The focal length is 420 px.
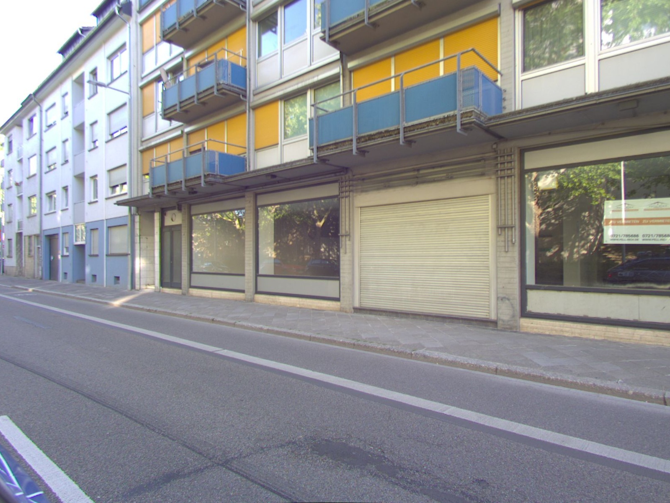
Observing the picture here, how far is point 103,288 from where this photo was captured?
21.1 m

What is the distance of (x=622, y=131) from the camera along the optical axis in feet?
22.3

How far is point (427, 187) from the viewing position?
917 cm

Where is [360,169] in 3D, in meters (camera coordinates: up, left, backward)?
(1.95, -0.63, -10.27)

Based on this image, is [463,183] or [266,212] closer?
[463,183]

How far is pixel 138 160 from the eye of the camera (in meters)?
18.5

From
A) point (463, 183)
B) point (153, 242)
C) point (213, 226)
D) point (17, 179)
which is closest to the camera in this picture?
point (463, 183)

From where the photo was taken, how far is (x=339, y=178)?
424 inches

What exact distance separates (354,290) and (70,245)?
21.7 m

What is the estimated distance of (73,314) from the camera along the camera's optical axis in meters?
12.2

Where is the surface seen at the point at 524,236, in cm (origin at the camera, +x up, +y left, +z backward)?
(28, -355, -786)

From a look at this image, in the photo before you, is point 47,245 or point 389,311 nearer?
point 389,311

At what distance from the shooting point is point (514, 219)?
785 cm

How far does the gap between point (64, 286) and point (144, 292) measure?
317 inches

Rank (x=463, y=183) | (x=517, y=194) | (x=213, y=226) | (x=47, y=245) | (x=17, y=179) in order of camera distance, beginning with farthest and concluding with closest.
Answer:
1. (x=17, y=179)
2. (x=47, y=245)
3. (x=213, y=226)
4. (x=463, y=183)
5. (x=517, y=194)

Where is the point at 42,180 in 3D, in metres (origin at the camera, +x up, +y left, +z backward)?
(4.78, 20.15, -28.69)

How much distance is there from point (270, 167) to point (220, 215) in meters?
3.80

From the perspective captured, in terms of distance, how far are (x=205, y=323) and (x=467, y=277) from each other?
6370mm

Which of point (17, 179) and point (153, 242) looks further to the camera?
point (17, 179)

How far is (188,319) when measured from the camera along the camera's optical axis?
1109cm

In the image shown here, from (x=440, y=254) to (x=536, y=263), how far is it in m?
1.87

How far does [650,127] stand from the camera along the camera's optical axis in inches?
259

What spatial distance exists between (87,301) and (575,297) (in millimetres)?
16472
